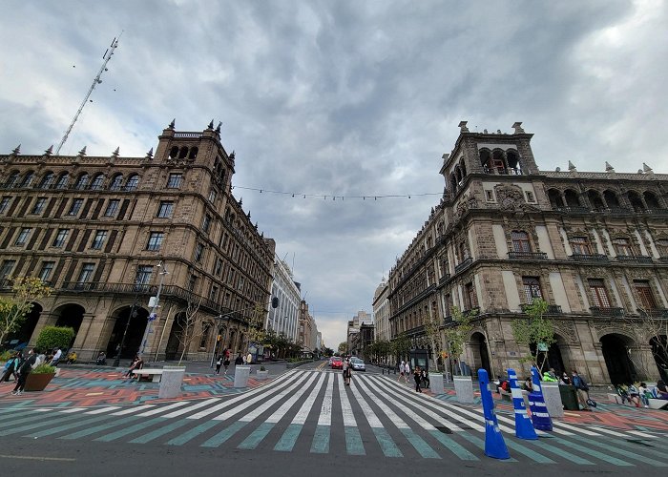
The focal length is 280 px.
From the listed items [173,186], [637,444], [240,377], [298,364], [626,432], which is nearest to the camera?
[637,444]

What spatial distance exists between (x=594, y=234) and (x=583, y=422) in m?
25.7

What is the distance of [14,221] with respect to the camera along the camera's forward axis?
31328mm

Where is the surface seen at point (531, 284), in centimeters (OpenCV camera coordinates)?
(1794, 421, 2527)

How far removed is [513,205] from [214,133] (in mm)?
35857

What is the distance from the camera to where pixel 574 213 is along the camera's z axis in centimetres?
2833

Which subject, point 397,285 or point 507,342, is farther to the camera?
point 397,285

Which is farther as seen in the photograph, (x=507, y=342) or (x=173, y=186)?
(x=173, y=186)

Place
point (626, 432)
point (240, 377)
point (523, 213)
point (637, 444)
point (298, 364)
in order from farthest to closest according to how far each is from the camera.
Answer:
point (298, 364) → point (523, 213) → point (240, 377) → point (626, 432) → point (637, 444)

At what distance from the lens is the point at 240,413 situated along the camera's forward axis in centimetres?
937

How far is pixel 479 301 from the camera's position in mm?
25156

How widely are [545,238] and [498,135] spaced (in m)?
12.7

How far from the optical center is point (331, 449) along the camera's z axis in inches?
241

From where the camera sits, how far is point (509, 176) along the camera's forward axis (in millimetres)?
29297

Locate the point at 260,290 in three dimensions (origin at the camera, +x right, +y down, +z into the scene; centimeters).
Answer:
(-1436, 1010, 5388)

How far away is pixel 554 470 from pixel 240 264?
4350 cm

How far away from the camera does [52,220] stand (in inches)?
1220

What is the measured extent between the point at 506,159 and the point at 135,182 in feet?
143

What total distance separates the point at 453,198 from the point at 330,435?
103 ft

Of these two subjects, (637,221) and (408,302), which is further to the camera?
(408,302)

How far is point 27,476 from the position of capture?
417 cm

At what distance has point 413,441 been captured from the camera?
7.03 m

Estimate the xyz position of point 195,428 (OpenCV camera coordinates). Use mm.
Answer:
(-3615, 4956, 7223)
